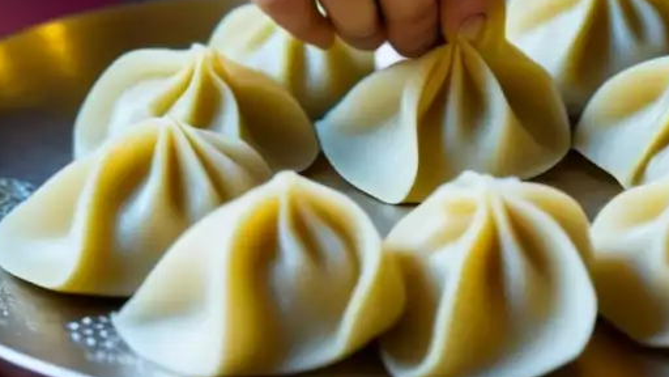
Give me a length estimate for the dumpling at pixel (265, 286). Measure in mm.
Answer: Roughly 84 mm.
